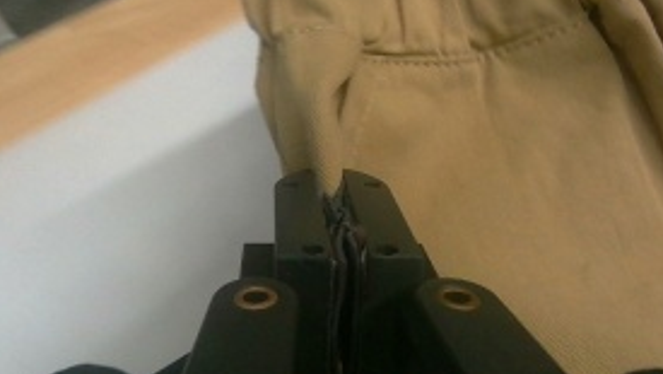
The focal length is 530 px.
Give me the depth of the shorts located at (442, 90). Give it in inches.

8.6

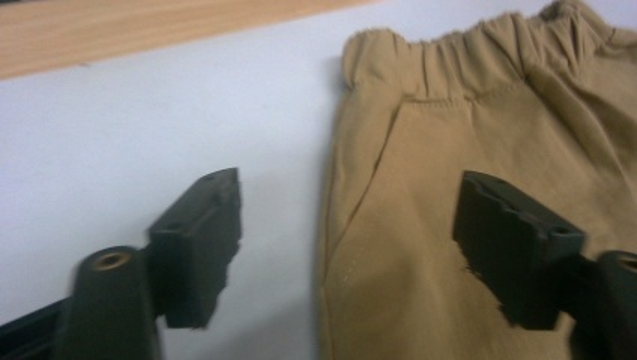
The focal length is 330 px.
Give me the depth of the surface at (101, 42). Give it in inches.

6.8

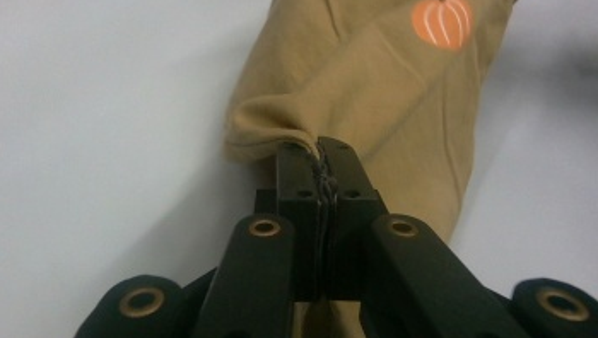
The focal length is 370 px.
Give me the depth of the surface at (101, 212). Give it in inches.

7.2

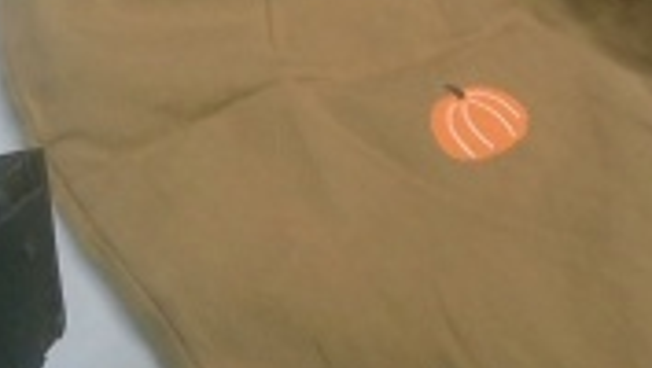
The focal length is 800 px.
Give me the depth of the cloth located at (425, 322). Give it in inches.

7.0

